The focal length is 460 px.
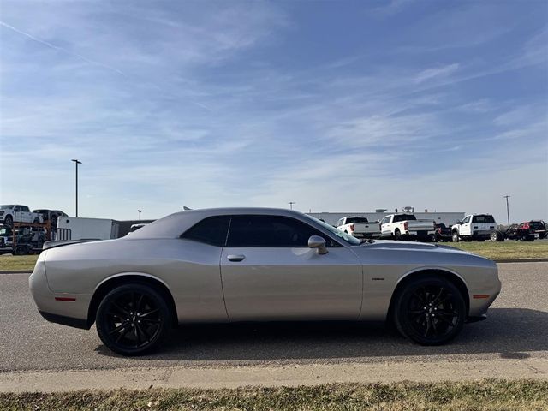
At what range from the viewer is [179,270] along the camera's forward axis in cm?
468

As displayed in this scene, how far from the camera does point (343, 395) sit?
3.40 metres

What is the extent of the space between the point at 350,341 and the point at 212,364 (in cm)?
161

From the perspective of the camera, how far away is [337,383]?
3668 millimetres

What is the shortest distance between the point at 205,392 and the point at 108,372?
122 centimetres

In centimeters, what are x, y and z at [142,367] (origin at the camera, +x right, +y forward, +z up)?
(-124, 430, -153)

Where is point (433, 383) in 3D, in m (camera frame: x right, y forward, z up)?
(1.27, 3.61, -1.41)

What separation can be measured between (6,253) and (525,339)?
108 feet

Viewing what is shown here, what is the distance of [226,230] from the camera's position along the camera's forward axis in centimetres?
495

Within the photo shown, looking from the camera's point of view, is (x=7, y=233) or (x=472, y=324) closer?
(x=472, y=324)

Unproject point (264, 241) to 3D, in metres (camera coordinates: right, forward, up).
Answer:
(-0.11, 4.89, -0.39)

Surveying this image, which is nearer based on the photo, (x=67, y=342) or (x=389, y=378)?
(x=389, y=378)

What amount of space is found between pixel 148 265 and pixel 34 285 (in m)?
1.26

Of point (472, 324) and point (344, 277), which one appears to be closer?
point (344, 277)

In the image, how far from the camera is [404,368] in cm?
406

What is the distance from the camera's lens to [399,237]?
28.9 meters

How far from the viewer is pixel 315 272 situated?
470 centimetres

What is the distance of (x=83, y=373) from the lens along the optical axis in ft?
13.6

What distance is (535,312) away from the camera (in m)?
6.35

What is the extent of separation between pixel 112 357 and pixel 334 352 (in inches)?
89.6

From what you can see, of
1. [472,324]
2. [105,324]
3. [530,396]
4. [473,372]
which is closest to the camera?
[530,396]

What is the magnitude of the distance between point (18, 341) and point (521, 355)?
552cm

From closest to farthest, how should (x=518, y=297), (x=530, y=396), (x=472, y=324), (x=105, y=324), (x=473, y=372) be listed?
(x=530, y=396)
(x=473, y=372)
(x=105, y=324)
(x=472, y=324)
(x=518, y=297)
